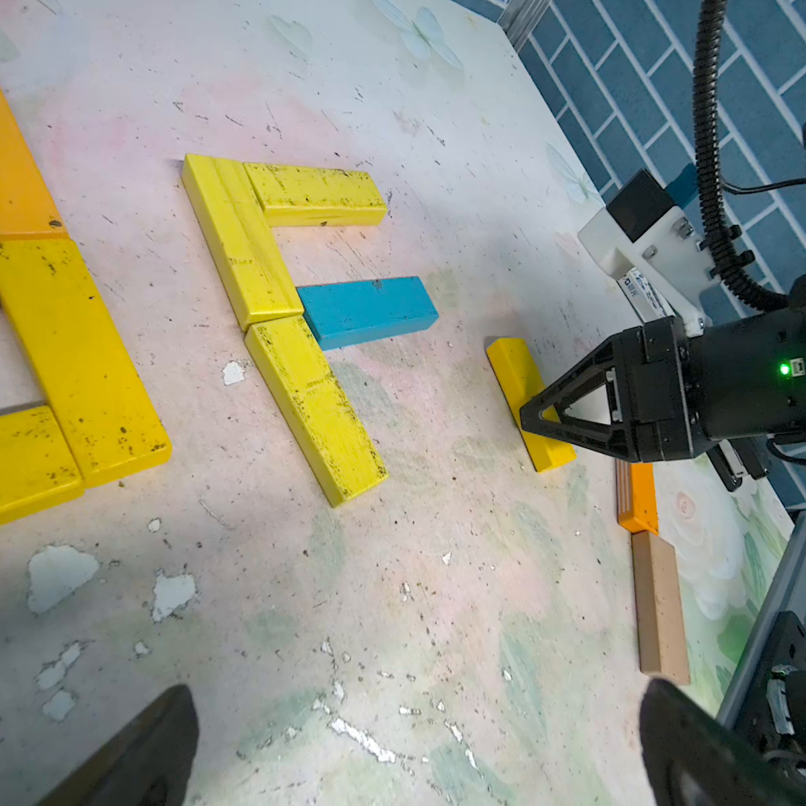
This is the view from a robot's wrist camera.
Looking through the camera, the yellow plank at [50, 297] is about 16.7 cm away.
